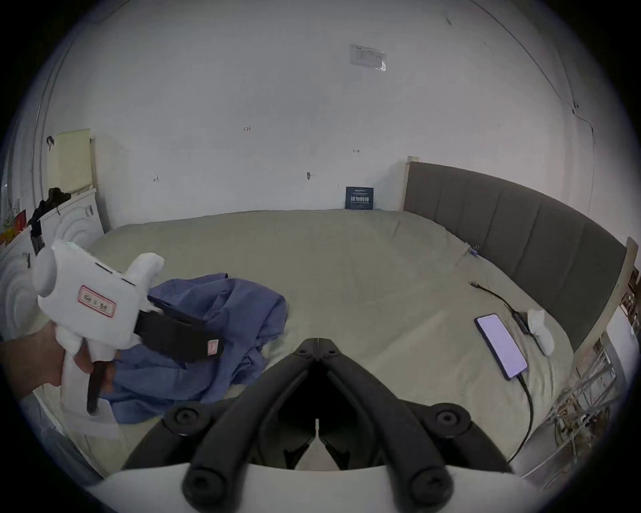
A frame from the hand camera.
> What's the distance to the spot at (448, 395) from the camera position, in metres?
about 0.191 m
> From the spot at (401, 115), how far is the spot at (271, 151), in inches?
about 32.0 in
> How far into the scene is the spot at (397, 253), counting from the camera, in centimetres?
about 55.1 cm
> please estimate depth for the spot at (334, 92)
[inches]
about 31.0 in
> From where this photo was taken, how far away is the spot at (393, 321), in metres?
about 0.329 m
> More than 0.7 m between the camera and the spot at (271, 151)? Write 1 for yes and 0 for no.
1
